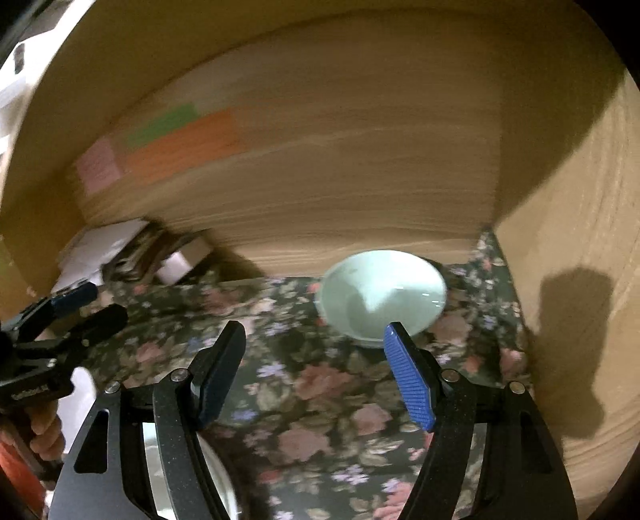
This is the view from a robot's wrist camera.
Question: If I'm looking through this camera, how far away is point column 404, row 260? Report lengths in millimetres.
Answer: That's 294 mm.

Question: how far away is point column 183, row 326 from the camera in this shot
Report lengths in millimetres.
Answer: Estimated at 334 mm.

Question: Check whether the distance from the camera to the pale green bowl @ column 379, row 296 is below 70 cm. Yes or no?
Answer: yes

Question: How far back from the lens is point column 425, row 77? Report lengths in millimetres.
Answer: Looks like 179 mm.

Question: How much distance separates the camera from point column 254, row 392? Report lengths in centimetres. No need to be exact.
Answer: That's 24 cm.

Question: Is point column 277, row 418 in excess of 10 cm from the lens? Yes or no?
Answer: yes

